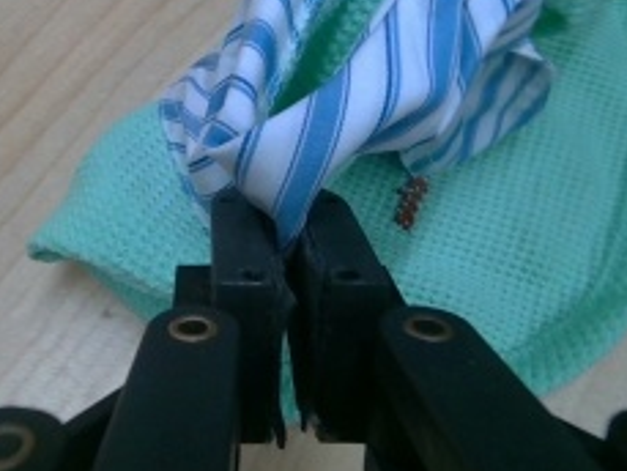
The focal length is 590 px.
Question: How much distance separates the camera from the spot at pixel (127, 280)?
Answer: Estimated at 11.8 cm.

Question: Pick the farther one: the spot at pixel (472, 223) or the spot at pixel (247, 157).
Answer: The spot at pixel (472, 223) is the more distant one.

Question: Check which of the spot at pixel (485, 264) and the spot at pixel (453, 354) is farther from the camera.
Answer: The spot at pixel (485, 264), I'd say.

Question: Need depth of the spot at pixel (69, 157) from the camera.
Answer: 14.9 cm.

